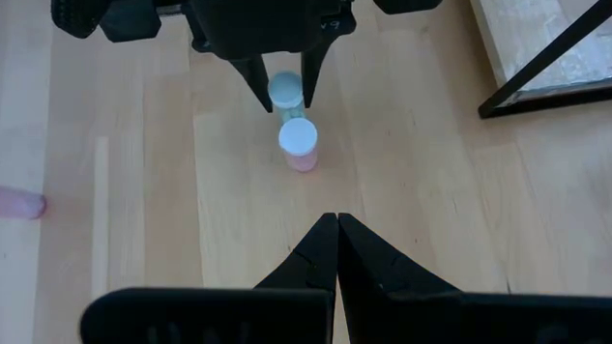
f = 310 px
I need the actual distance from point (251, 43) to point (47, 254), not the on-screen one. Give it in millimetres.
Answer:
281 millimetres.
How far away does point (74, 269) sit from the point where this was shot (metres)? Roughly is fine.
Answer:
0.26 metres.
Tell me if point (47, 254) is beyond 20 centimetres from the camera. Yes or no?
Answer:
Yes.
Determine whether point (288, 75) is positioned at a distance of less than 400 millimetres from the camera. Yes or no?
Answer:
Yes.
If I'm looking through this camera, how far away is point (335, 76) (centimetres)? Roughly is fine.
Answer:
29 centimetres.
